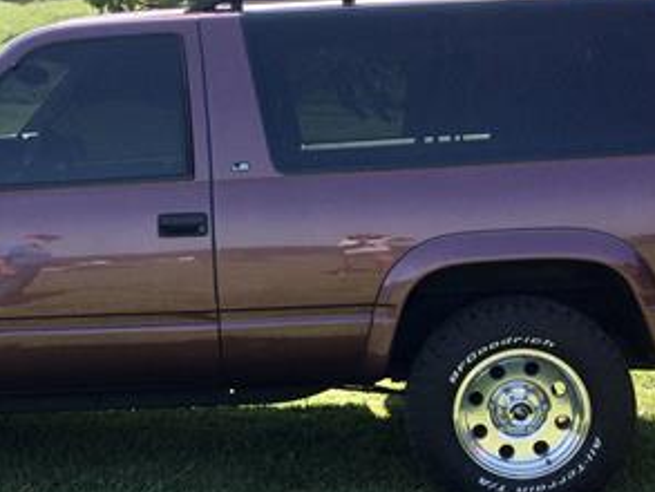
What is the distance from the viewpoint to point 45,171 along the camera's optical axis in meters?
4.62

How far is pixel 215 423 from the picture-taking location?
5.80m

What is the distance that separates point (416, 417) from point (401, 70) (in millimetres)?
1279

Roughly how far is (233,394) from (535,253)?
1.25 m

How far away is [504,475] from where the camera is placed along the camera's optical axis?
475 cm

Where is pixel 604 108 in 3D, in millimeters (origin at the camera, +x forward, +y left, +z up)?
(4687, -1003, 498)

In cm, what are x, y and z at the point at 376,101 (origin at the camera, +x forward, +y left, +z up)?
(470, -18, 53)

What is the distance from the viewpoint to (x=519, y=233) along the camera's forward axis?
4.58 m

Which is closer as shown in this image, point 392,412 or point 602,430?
point 602,430

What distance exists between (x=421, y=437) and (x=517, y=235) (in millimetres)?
826

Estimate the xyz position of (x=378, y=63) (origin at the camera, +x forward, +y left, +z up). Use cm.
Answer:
(471, -19, 67)

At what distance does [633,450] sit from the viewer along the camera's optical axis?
17.9 ft

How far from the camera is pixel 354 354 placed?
4716 mm

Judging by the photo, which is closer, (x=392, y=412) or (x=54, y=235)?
(x=54, y=235)

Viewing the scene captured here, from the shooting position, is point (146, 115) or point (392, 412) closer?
point (146, 115)

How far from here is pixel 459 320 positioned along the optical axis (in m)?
4.72

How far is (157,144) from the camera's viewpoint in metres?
4.66

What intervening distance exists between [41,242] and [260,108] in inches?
36.8

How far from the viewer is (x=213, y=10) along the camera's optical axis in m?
4.86

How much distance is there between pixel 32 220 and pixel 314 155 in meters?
1.05

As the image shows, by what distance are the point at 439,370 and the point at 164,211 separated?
45.7 inches
